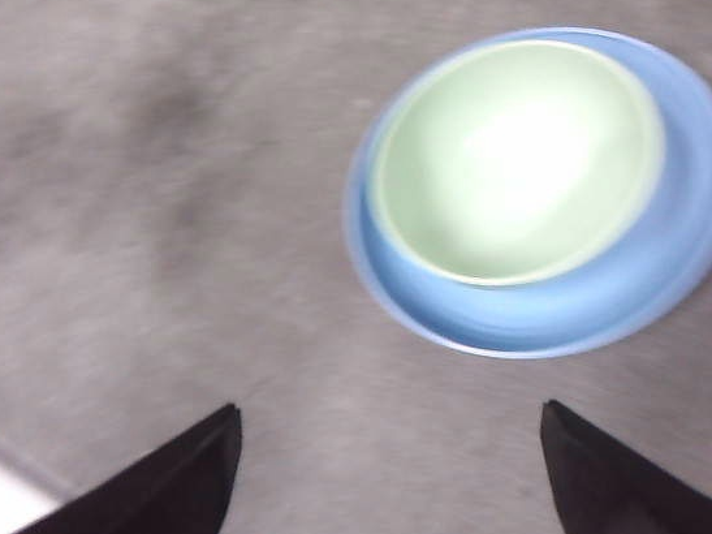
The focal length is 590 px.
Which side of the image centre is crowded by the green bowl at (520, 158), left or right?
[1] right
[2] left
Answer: 1
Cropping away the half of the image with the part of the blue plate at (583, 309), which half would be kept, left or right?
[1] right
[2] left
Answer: 2
